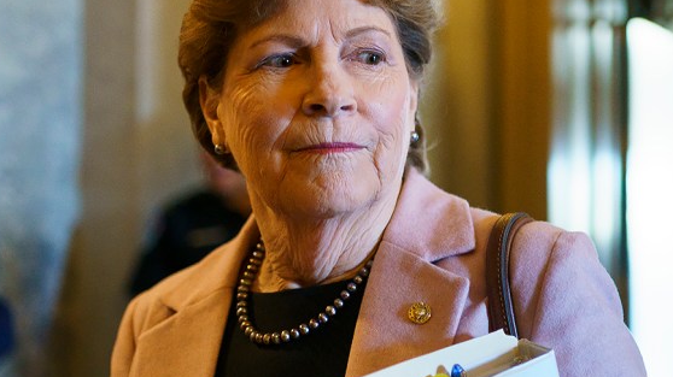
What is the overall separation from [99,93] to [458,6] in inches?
71.9

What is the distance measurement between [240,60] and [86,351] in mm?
3555

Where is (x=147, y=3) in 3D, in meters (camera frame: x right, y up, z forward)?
(-0.88, 0.87, 4.52)

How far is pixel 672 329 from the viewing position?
5.40 metres

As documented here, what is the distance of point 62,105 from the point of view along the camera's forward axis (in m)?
4.71

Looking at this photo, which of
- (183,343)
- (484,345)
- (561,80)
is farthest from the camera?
(561,80)

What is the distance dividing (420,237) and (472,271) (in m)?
0.11

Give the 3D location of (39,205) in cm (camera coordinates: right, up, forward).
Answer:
(-140, -8, 458)

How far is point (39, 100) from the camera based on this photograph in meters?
4.57

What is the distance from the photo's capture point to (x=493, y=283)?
1.30 m

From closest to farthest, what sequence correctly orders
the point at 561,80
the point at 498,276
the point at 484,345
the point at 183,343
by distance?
1. the point at 484,345
2. the point at 498,276
3. the point at 183,343
4. the point at 561,80

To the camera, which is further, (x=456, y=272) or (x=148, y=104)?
(x=148, y=104)

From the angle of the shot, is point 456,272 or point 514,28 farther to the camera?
point 514,28

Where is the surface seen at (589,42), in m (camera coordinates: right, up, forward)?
(1.22, 0.70, 4.66)

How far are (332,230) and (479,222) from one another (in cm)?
22

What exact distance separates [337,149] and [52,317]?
3.63 m

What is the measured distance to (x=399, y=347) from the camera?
1327 millimetres

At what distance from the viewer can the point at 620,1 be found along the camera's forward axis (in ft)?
16.0

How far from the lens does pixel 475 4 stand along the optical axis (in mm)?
4790

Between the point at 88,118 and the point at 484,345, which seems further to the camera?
the point at 88,118

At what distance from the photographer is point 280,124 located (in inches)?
55.2

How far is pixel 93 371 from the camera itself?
4715 mm

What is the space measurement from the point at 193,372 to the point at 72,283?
3.41 m
